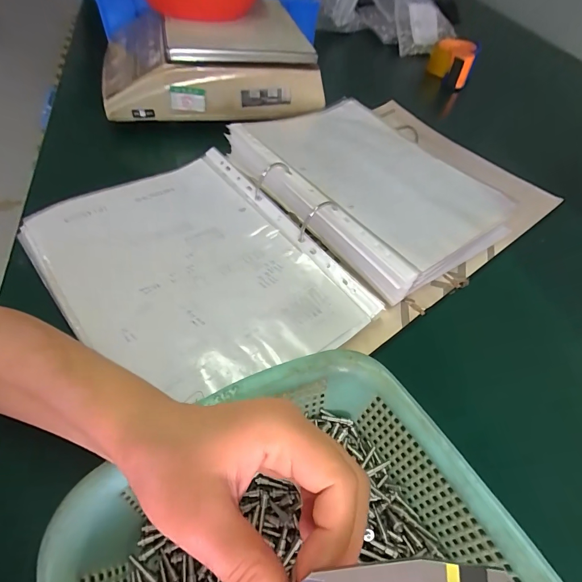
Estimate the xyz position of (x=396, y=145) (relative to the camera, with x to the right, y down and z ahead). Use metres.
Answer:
(0.149, -0.204, 0.491)

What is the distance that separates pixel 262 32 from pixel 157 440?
21.66 inches

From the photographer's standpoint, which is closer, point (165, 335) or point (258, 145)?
point (165, 335)

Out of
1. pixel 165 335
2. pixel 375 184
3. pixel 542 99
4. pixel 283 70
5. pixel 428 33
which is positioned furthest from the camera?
pixel 542 99

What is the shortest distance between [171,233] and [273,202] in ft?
0.391

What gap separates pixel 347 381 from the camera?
248 millimetres

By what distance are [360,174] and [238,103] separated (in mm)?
219

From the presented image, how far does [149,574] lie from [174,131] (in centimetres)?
52.8

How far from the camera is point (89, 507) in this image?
0.579 ft

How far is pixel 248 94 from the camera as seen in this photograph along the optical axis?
1.667 ft

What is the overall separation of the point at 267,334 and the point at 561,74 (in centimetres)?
117.8

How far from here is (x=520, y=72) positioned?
978 mm

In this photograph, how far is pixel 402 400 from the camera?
231 mm

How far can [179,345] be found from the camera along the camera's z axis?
0.977 ft

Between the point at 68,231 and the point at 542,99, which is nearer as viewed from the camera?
the point at 68,231

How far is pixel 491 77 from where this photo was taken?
1009mm

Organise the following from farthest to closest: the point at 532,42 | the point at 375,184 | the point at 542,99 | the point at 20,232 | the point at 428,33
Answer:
1. the point at 542,99
2. the point at 532,42
3. the point at 428,33
4. the point at 375,184
5. the point at 20,232

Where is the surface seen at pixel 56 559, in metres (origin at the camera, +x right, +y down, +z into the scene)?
(-0.113, 0.130, 0.162)

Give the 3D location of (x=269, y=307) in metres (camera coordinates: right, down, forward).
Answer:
(-0.020, 0.016, 0.327)

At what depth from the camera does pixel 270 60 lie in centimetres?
48.1

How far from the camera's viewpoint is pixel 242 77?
486mm

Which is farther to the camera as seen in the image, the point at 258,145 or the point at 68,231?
the point at 258,145

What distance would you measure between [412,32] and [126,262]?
0.849m
